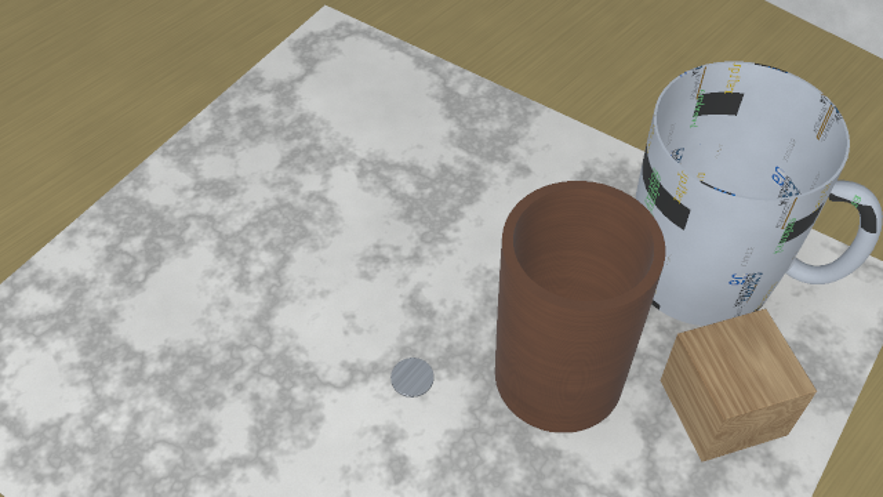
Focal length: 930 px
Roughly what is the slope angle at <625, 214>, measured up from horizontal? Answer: About 90 degrees
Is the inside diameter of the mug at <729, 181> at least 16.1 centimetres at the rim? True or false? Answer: False
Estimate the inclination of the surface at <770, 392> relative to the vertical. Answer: About 90 degrees
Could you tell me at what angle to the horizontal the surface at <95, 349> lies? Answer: About 0 degrees
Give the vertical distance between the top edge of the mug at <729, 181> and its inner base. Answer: About 11.0 centimetres
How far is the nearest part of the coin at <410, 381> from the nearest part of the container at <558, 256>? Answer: About 3.2 centimetres
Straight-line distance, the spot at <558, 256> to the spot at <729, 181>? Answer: About 13.7 centimetres
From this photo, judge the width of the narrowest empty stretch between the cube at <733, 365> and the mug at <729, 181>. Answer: About 1.7 centimetres
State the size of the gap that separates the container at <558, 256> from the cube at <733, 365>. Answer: About 1.8 centimetres
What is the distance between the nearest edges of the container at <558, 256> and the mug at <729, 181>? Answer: About 3.0 centimetres
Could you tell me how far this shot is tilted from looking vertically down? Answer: About 37 degrees
